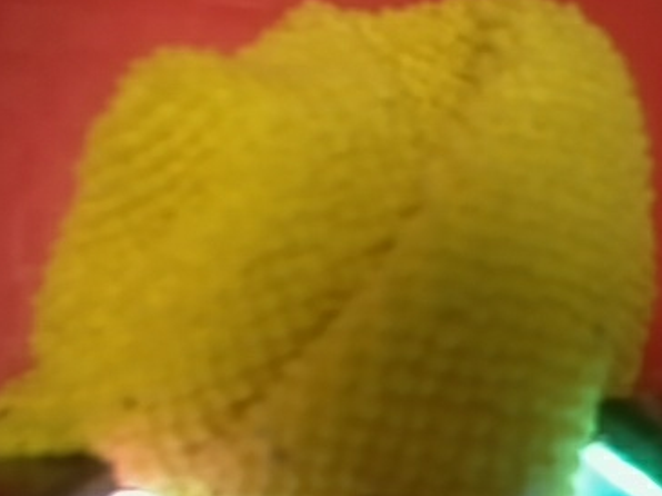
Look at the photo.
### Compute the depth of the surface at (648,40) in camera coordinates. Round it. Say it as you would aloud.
Seven centimetres.

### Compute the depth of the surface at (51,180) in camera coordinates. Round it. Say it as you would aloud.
Six centimetres.

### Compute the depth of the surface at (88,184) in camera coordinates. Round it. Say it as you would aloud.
Six centimetres.

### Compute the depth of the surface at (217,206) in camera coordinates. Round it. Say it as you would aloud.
Six centimetres.

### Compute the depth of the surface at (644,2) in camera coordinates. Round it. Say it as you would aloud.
Seven centimetres.

